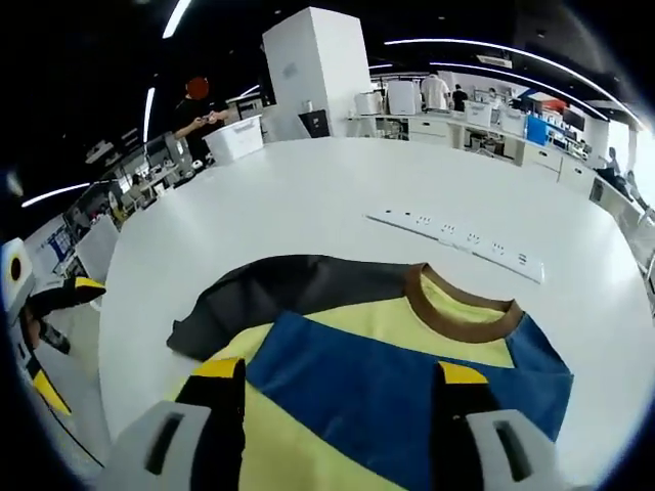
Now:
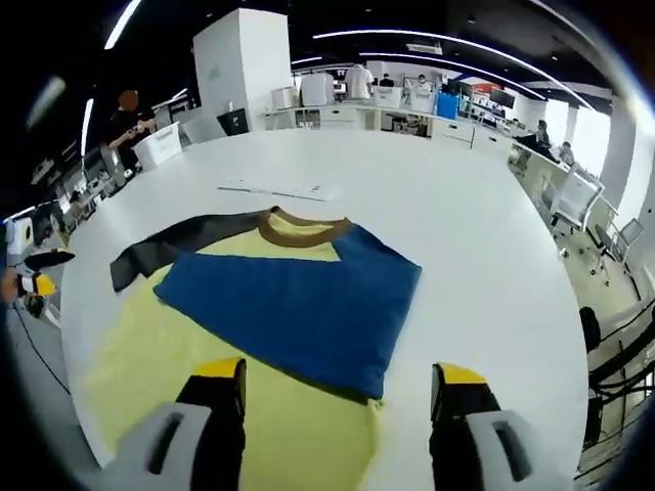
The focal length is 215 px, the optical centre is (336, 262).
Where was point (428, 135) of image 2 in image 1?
[509, 156]
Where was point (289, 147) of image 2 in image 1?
[429, 169]
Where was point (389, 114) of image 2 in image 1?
[470, 129]
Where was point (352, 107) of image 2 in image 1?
[442, 121]
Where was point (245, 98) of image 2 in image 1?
[325, 99]
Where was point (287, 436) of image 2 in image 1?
out of view
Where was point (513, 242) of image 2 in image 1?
out of view
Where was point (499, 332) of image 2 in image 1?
out of view
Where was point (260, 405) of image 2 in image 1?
out of view
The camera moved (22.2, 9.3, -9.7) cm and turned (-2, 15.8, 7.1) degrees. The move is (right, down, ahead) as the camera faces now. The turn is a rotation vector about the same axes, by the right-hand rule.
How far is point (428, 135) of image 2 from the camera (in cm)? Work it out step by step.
Same point in image 1: (509, 156)
Lens distortion: too large to triangulate
Estimated depth ≈ 347.3 cm
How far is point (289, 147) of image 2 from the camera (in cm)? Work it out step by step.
Same point in image 1: (429, 169)
Lens distortion: too large to triangulate
Estimated depth ≈ 61.2 cm
